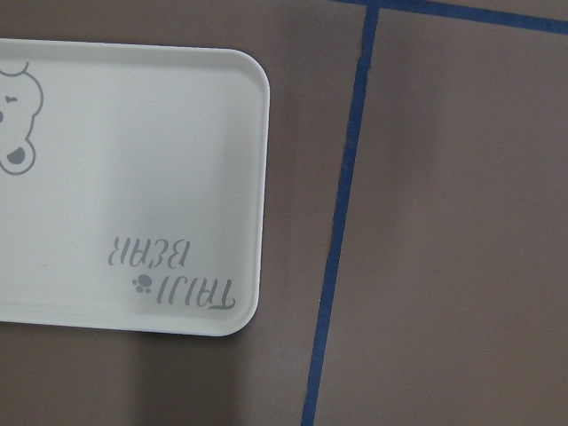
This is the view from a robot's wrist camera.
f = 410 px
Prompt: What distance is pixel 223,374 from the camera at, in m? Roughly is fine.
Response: ~0.34 m

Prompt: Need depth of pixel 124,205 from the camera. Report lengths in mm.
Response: ~332 mm

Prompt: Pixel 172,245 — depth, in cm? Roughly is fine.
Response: ~33 cm

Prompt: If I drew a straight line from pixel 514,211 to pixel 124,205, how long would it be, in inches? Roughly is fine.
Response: ~12 in

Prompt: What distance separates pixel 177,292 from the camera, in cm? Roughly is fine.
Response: ~33 cm

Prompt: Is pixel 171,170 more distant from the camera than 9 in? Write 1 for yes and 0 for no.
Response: 1

